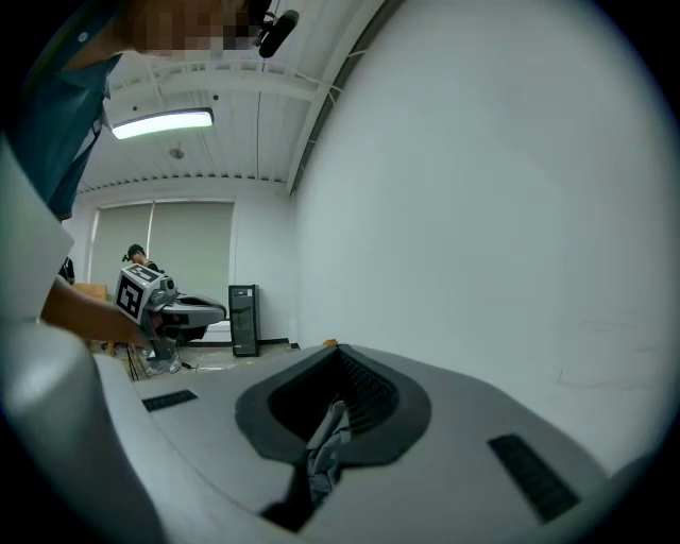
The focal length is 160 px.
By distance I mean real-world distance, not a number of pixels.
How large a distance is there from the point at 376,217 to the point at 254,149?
2.028 meters

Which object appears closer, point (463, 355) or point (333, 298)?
point (463, 355)

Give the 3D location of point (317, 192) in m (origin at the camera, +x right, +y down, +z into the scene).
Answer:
(-0.212, -0.719, 1.403)

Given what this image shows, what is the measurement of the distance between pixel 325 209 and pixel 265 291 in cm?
181.0

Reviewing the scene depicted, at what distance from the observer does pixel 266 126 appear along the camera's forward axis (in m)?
1.299

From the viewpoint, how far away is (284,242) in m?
2.533

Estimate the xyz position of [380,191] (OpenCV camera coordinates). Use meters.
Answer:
(0.169, -0.325, 0.618)

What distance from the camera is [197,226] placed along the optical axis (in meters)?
2.096

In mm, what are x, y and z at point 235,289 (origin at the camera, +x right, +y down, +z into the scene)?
(-1405, 258, 1937)

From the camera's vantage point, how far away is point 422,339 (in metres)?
0.460

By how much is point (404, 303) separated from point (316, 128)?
6.002 ft

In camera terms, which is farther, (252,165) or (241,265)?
(241,265)

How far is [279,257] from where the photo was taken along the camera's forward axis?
2.506m

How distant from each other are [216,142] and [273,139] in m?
0.734

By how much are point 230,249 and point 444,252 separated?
2760mm

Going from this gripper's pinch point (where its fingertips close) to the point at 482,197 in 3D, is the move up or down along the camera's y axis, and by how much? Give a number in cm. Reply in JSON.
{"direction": "up", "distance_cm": 22.1}

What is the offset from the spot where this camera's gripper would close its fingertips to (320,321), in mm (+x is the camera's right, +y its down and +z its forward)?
(-163, 389, 1244)

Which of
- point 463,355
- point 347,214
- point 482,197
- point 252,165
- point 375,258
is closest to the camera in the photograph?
point 482,197

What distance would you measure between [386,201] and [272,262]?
226.3 cm

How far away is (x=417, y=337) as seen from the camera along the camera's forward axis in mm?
480

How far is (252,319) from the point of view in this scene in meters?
2.000

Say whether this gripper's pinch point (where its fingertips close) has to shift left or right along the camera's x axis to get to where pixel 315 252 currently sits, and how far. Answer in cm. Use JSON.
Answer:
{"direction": "left", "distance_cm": 22.4}

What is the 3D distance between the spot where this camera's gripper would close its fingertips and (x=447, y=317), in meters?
0.418

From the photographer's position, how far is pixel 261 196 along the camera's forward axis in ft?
7.892

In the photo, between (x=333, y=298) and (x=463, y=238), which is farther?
(x=333, y=298)

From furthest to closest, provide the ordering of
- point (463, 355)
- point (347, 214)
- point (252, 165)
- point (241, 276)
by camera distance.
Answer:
point (241, 276) → point (252, 165) → point (347, 214) → point (463, 355)

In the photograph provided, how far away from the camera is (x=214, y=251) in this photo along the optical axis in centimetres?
222.7
